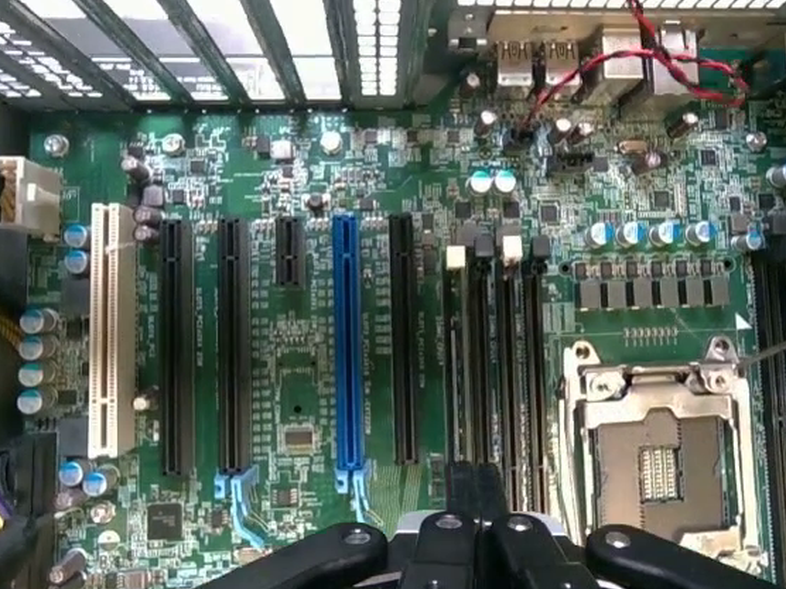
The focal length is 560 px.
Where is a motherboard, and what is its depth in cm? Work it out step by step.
Position in the image: (351, 304)
Edges: (24, 356), (757, 328)
Span in pixels = √((757 − 24)² + (356 − 328)²) = 734 px
Physical span ≈ 27.1 cm
Depth = focal length × physical span / span in pixels = 560 × 27.1 / 734 = 20.7 cm
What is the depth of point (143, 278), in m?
0.202
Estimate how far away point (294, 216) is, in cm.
20.7
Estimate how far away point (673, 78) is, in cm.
19.3
